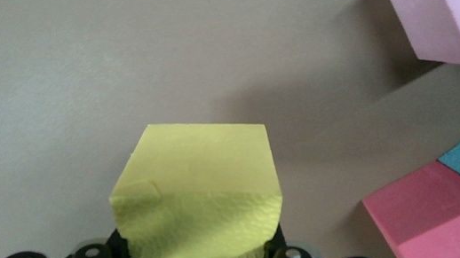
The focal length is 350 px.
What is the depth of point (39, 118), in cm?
25.1
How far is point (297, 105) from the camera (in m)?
0.24
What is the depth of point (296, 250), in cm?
11.7
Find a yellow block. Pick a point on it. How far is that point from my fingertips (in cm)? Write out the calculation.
Where the fingertips would meet: at (202, 233), depth ≈ 16.4 cm
Yellow block: at (196, 197), depth ≈ 11.6 cm
Ahead = object depth − fingertip depth = 11.6 − 16.4 = -4.8 cm
Right of the fingertips ≈ 0.1 cm
Down from the fingertips ≈ -3.1 cm
Distance = √(ahead² + right² + down²) = √((-4.8)² + 0.1² + (-3.1)²) = 5.7 cm
